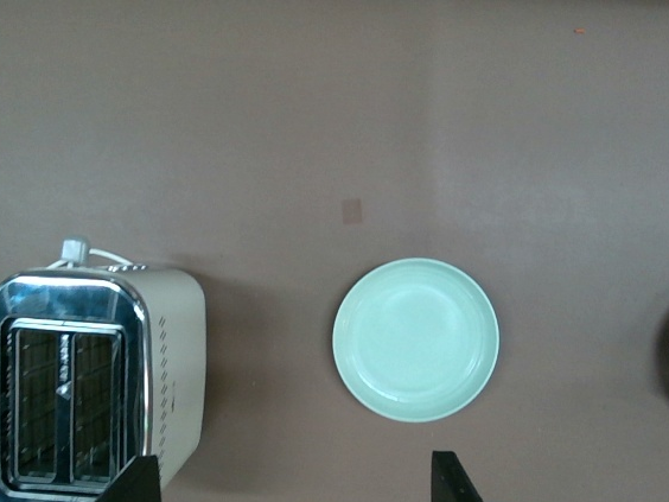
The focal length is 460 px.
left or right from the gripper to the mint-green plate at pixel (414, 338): right
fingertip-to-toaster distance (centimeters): 33
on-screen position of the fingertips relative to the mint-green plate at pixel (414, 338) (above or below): below
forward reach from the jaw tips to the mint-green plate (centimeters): 40
